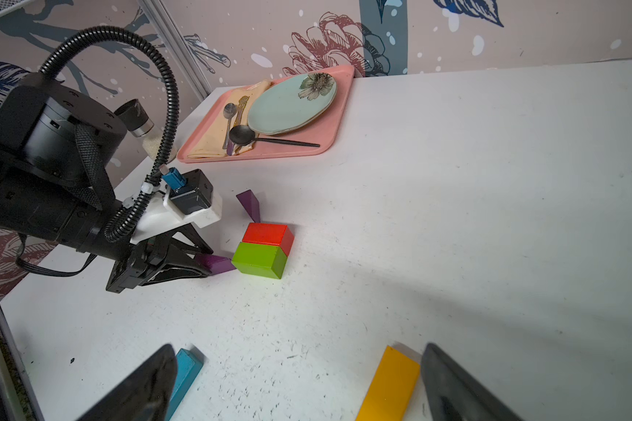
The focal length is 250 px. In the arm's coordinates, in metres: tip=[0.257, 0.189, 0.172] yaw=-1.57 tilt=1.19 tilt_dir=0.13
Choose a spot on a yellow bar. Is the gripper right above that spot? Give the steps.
Yellow bar: pixel (379, 416)
Spot straight below the gripper: (355, 404)
Offset right in the picture ≈ 0.019 m
Offset up in the picture ≈ -0.008 m
Picture right, in the arm's axes = (cos(yaw), sin(yaw)) = (cos(-1.57), sin(-1.57)) = (0.001, -1.000)
Picture up, in the arm's axes = (-sin(yaw), cos(yaw)) = (1.000, 0.001)
Move = offset right · picture right + offset up · picture up = 0.019 · (0.001, -1.000) + (-0.008) · (1.000, 0.001) = (-0.008, -0.019) m
New position = tip + move = (0.257, 0.189) + (-0.008, -0.019) = (0.249, 0.170) m
Distance to move = √((-0.008)² + (-0.019)²) = 0.021 m
Lined up (within 0.02 m)? 0.021 ≥ 0.02, so no
